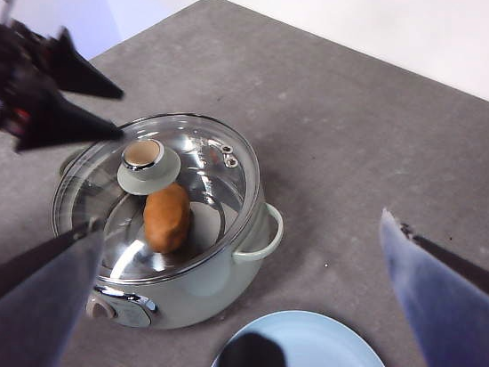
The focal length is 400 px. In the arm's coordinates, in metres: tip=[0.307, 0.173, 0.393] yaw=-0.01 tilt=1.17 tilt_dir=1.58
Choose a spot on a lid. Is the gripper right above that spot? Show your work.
Lid: pixel (219, 175)
Going straight down, the gripper lands: below the picture
Error right in the picture: about -0.047 m
Error up in the picture: about 0.291 m
Picture right, in the arm's axes = (cos(yaw), sin(yaw)) = (cos(-0.01), sin(-0.01)) = (1.000, -0.010)
Picture up, in the arm's axes = (-sin(yaw), cos(yaw)) = (0.010, 1.000)
Move = error right * picture right + error up * picture up = -0.047 * (1.000, -0.010) + 0.291 * (0.010, 1.000) = (-0.044, 0.291) m
Goal = tip + move = (0.307, 0.173) + (-0.044, 0.291) = (0.263, 0.464) m
Length of the move = sqrt((-0.044)^2 + 0.291^2) = 0.294 m
Lined up (within 0.02 m)? 0.294 >= 0.02, so no
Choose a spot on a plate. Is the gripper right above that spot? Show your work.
Plate: pixel (312, 339)
Going straight down, the gripper lands: below the picture
Error right in the picture: about 0.064 m
Error up in the picture: about 0.103 m
Picture right, in the arm's axes = (cos(yaw), sin(yaw)) = (cos(-0.01), sin(-0.01)) = (1.000, -0.010)
Picture up, in the arm's axes = (-sin(yaw), cos(yaw)) = (0.010, 1.000)
Move = error right * picture right + error up * picture up = 0.064 * (1.000, -0.010) + 0.103 * (0.010, 1.000) = (0.065, 0.102) m
Goal = tip + move = (0.307, 0.173) + (0.065, 0.102) = (0.372, 0.275) m
Length of the move = sqrt(0.065^2 + 0.102^2) = 0.121 m
Lined up (within 0.02 m)? 0.121 >= 0.02, so no
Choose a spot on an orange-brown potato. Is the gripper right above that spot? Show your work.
Orange-brown potato: pixel (168, 210)
Going straight down, the gripper lands: below the picture
Error right in the picture: about -0.103 m
Error up in the picture: about 0.220 m
Picture right, in the arm's axes = (cos(yaw), sin(yaw)) = (cos(-0.01), sin(-0.01)) = (1.000, -0.010)
Picture up, in the arm's axes = (-sin(yaw), cos(yaw)) = (0.010, 1.000)
Move = error right * picture right + error up * picture up = -0.103 * (1.000, -0.010) + 0.220 * (0.010, 1.000) = (-0.101, 0.221) m
Goal = tip + move = (0.307, 0.173) + (-0.101, 0.221) = (0.206, 0.394) m
Length of the move = sqrt((-0.101)^2 + 0.221^2) = 0.243 m
Lined up (within 0.02 m)? 0.243 >= 0.02, so no
